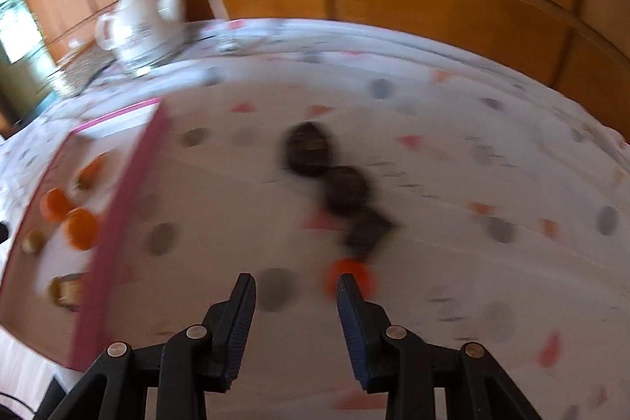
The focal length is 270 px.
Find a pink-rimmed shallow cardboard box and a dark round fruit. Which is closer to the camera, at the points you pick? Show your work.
Pink-rimmed shallow cardboard box: at (130, 134), depth ≈ 29.4 cm
Dark round fruit: at (307, 144), depth ≈ 21.7 cm
Compare the depths: 21.7 < 29.4
Closer: dark round fruit
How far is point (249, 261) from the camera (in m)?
0.190
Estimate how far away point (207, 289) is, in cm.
17.9
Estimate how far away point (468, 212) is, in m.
0.194
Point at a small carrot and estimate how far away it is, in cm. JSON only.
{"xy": [84, 181], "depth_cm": 24.0}
